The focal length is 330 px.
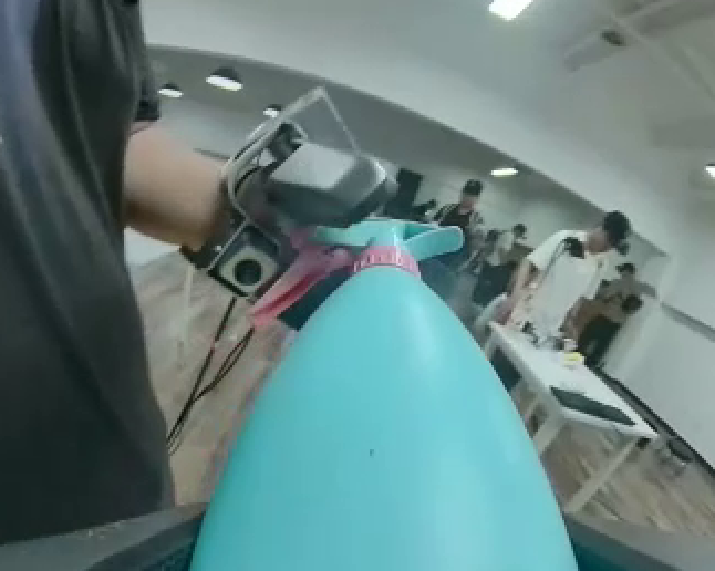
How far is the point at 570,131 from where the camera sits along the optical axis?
142.97 inches

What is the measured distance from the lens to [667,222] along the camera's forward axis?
3820 mm

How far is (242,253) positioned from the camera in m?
0.231

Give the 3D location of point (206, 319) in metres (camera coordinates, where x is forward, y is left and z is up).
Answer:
(2.678, 1.247, -0.258)

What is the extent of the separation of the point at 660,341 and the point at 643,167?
2607 millimetres

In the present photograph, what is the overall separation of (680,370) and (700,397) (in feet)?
1.648

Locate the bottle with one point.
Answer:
[379, 505]

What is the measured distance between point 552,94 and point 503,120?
0.726 meters

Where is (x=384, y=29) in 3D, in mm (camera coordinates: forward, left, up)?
(3420, -236, 2905)

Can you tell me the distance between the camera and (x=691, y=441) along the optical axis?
284.3 cm

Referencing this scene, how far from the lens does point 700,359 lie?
3.135 m

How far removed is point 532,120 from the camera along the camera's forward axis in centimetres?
364.7

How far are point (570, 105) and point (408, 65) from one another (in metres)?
2.017

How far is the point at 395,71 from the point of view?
11.804ft

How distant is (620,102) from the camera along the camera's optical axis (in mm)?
3349
